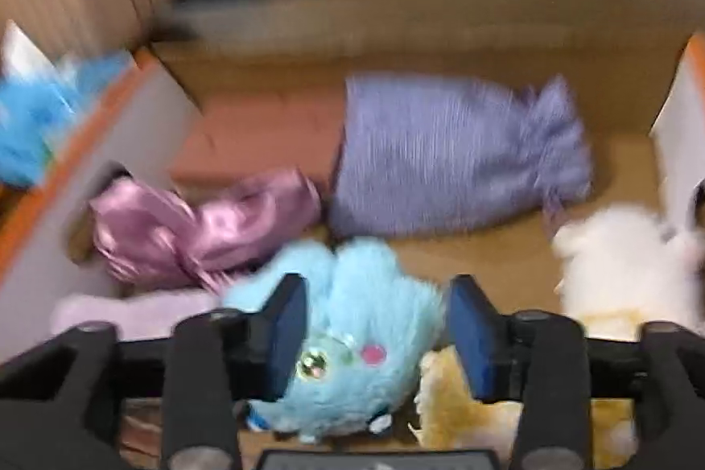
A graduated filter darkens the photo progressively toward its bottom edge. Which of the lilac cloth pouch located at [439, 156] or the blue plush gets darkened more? the blue plush
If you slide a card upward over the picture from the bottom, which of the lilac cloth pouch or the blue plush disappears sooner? the blue plush
